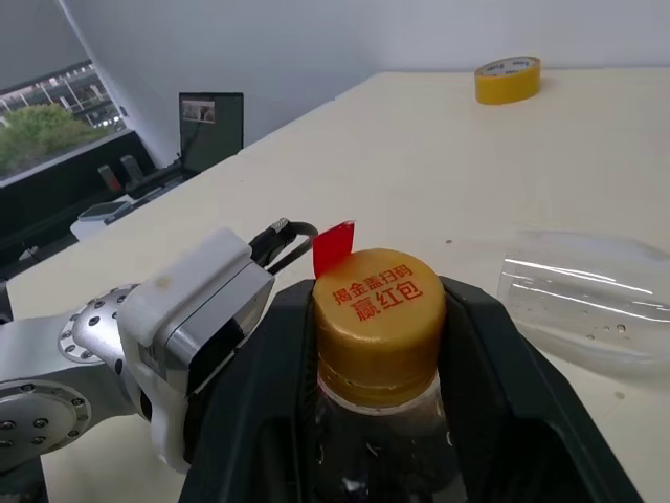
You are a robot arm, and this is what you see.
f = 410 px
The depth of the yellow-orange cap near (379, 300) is 8 cm.
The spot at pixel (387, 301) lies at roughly 8 cm from the camera.
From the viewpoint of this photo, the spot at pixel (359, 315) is 8 cm away.
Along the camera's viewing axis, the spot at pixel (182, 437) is 16 cm out.
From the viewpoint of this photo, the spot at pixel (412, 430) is 10 cm away.
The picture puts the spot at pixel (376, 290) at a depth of 9 cm.
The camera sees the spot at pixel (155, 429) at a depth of 16 cm.
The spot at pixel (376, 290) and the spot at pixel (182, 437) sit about 12 cm from each other.
